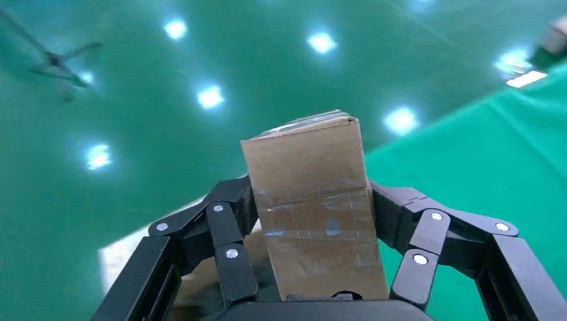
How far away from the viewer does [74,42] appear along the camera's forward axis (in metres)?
0.898

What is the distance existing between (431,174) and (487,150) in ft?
0.419

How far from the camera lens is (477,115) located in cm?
63.3

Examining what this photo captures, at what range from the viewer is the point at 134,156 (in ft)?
2.415

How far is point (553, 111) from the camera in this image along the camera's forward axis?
610mm

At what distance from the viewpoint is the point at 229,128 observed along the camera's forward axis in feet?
2.374

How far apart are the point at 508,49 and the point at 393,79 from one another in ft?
0.931

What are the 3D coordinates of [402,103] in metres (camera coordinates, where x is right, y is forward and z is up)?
(0.278, 0.681, 0.143)

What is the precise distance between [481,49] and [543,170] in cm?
32.3

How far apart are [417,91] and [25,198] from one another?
1011 mm

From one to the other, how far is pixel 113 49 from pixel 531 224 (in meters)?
1.131

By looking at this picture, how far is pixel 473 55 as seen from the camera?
0.703m

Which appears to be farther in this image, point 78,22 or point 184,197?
point 78,22

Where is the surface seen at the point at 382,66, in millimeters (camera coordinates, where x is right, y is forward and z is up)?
(247, 726, 244)

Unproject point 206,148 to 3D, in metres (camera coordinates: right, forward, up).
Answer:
(-0.191, 0.713, 0.037)

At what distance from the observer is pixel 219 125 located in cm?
73.0

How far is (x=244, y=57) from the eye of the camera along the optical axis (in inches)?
31.14

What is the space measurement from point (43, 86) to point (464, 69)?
3.791ft

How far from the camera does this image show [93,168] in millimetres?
739

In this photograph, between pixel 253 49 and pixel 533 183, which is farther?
pixel 253 49
